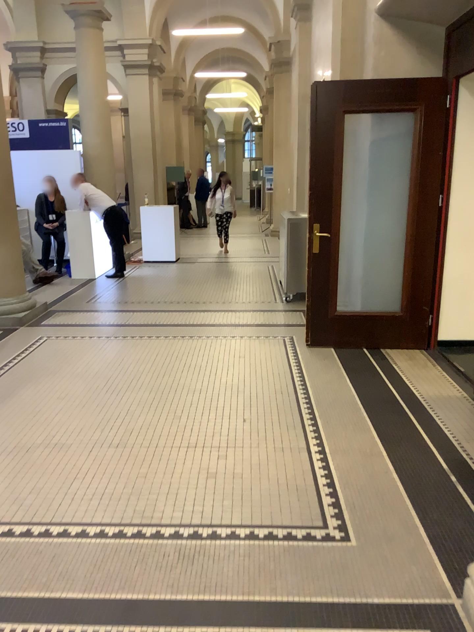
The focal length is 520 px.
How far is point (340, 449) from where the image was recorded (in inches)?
113

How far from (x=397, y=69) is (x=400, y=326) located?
6.93ft

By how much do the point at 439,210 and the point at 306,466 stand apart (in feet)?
8.39

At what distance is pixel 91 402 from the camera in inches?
137

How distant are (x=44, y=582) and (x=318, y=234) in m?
3.25

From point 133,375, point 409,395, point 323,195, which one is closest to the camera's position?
point 409,395

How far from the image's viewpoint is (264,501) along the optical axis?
7.93 ft

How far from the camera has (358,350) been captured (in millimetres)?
4445

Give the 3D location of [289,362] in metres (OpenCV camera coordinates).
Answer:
(0.42, 0.43, 4.21)

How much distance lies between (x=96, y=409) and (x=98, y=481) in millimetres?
836

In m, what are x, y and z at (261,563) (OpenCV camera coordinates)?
(0.10, 0.99, 2.04)

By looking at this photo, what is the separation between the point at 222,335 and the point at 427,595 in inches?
129

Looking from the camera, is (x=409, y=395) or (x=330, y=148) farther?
(x=330, y=148)

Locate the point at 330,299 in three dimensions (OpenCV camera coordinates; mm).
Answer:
(815, -89, 4504)

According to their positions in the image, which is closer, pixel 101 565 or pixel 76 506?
pixel 101 565

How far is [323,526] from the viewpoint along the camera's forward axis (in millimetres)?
2246

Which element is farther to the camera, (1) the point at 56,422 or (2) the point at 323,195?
(2) the point at 323,195

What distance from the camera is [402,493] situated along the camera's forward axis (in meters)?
2.46

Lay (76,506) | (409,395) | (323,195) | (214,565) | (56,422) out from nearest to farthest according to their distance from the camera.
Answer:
1. (214,565)
2. (76,506)
3. (56,422)
4. (409,395)
5. (323,195)

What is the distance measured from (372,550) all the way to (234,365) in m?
2.20

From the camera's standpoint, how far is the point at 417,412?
3.28m

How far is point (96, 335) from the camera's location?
192 inches

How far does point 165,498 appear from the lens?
2.44 meters
